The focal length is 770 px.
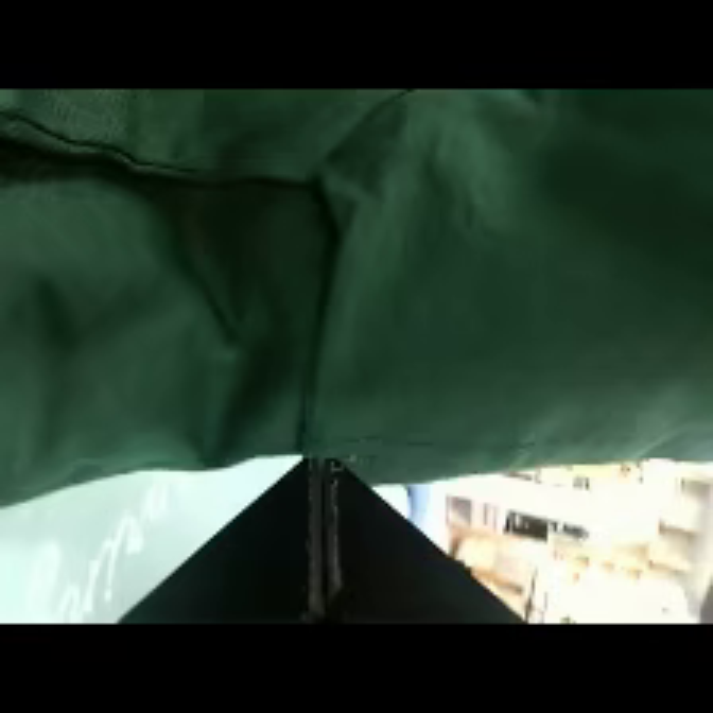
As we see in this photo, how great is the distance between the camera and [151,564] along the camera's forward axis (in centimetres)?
27.8

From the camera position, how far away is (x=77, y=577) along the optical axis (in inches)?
9.36

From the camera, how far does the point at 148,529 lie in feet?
0.892

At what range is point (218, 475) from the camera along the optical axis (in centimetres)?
31.4

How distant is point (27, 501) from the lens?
0.209 m

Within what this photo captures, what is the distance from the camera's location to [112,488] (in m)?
0.246

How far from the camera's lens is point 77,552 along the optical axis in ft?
0.772

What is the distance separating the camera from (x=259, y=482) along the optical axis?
1.163 ft

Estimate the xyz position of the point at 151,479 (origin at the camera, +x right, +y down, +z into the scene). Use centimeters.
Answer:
(-6.3, 3.9, 26.7)

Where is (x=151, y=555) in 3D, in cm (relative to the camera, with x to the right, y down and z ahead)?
(-6.5, 6.8, 27.7)

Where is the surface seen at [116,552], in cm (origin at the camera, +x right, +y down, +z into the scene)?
(-7.2, 6.1, 25.5)

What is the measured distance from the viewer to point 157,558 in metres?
0.282
